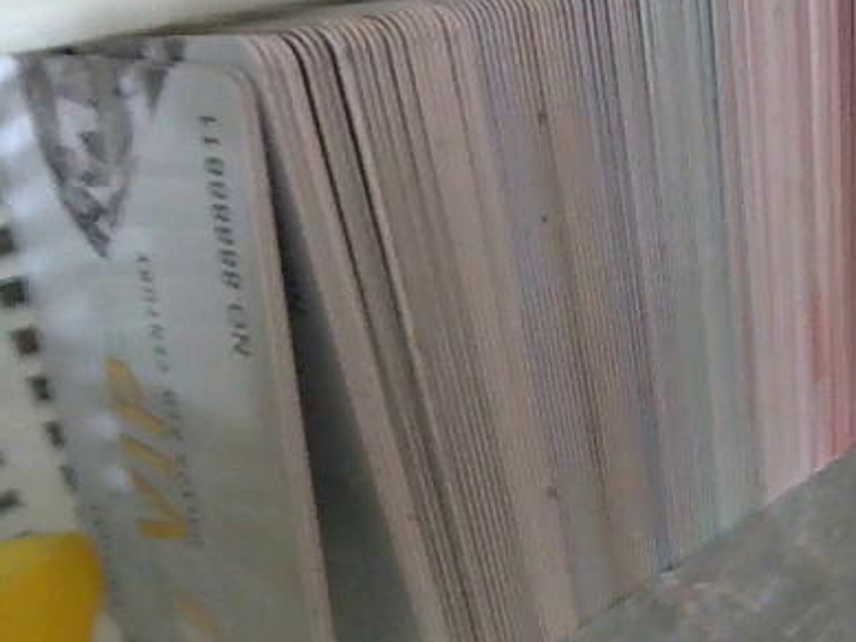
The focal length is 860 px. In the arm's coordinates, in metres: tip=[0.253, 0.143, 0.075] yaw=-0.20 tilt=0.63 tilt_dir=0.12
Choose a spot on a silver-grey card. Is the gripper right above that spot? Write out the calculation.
Silver-grey card: pixel (174, 390)
Where the gripper would land: (478, 540)
Gap right in the image ≈ -0.028 m
Gap up in the image ≈ 0.020 m
Image right, in the arm's axes = (cos(yaw), sin(yaw)) = (cos(-0.20), sin(-0.20)) = (0.980, -0.199)
Image up, in the arm's axes = (-sin(yaw), cos(yaw)) = (0.199, 0.980)
Move = gap right × image right + gap up × image up = -0.028 × (0.980, -0.199) + 0.020 × (0.199, 0.980) = (-0.023, 0.025) m
Target = tip + move = (0.253, 0.143) + (-0.023, 0.025) = (0.230, 0.168) m
Length of the move = √((-0.023)² + 0.025²) = 0.034 m
Lined up (within 0.02 m)? 0.034 ≥ 0.02, so no
